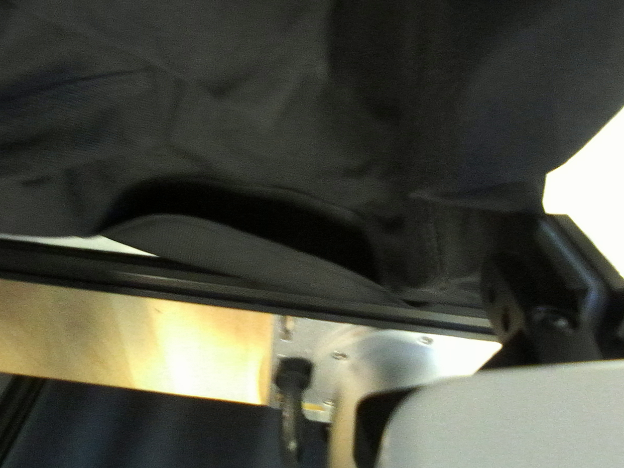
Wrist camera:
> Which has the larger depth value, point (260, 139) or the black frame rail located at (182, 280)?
the black frame rail located at (182, 280)
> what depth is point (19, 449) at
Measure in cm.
61.1 cm
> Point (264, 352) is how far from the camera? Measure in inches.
14.5 in
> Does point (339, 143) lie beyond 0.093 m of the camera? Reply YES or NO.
YES
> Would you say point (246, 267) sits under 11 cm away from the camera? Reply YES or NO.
NO
